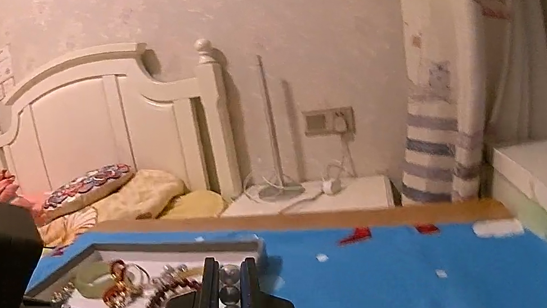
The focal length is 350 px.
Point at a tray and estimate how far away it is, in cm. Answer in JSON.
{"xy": [150, 258], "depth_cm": 50.3}
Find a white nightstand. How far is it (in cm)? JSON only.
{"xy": [363, 194], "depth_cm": 98.9}
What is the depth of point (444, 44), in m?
0.641
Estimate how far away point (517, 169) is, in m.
0.393
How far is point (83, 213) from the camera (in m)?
1.096
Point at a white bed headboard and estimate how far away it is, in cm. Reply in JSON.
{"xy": [88, 110], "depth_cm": 144.8}
